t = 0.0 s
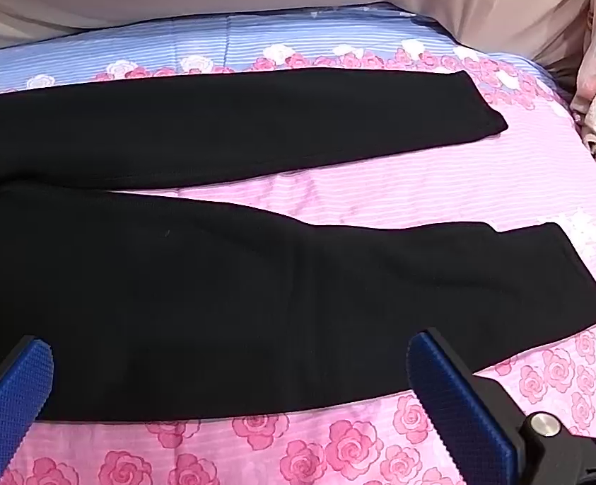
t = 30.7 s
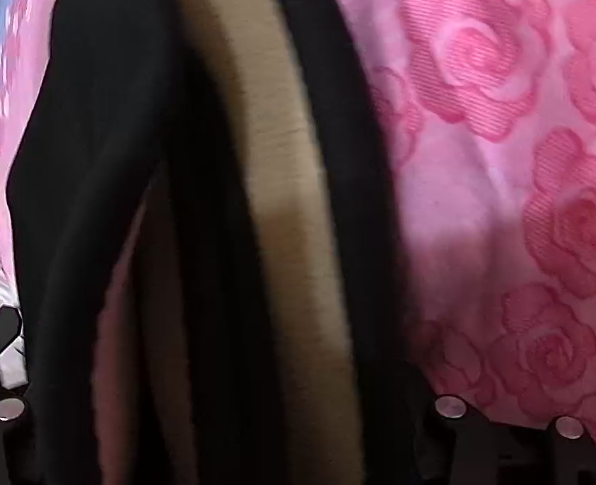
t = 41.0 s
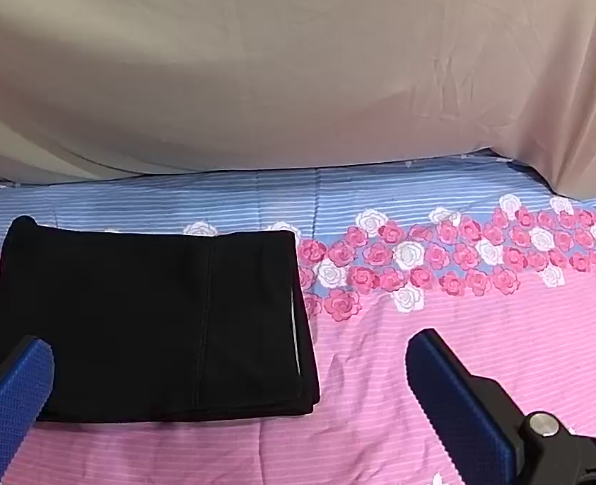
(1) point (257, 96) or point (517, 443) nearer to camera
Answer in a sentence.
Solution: Comparing point (257, 96) and point (517, 443), the smaller distance from the camera belongs to point (517, 443).
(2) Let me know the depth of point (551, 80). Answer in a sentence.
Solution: In camera coordinates, point (551, 80) has a depth of 13.4 in.
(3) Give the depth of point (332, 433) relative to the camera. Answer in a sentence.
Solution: Relative to the camera, point (332, 433) sits at a depth of 10.4 in.
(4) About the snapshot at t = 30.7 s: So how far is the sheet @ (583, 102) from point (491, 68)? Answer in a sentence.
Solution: From the sheet @ (583, 102) to point (491, 68) it is 0.9 in.
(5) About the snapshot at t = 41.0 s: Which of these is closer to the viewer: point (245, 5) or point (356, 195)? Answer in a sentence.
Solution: Weighing point (245, 5) against point (356, 195) for camera distance, the nearer is point (245, 5).
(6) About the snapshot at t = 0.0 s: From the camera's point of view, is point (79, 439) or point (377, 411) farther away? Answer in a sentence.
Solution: Of the two, point (377, 411) and point (79, 439), the farther is point (377, 411).
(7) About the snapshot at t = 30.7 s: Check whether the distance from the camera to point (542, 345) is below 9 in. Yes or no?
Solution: Yes
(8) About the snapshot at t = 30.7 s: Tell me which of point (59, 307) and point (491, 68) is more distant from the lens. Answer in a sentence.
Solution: Between point (491, 68) and point (59, 307), the one that lies farther from the camera is point (491, 68).
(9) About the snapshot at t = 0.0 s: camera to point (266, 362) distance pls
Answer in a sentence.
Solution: By my estimate, point (266, 362) is 11.4 in from the camera.
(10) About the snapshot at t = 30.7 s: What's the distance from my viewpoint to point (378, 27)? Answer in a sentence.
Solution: From where the picture was taken, point (378, 27) is about 4.2 in away.
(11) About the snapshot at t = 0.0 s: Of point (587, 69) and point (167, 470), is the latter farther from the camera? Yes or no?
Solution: No
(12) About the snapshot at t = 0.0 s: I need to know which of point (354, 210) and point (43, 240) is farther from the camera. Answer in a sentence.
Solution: Checking point (354, 210) against point (43, 240), the farther from the camera turns out to be point (354, 210).
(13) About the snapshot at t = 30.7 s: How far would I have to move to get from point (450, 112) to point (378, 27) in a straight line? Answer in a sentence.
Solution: In the real scene, point (450, 112) and point (378, 27) are separated by 1.2 in, point to point.
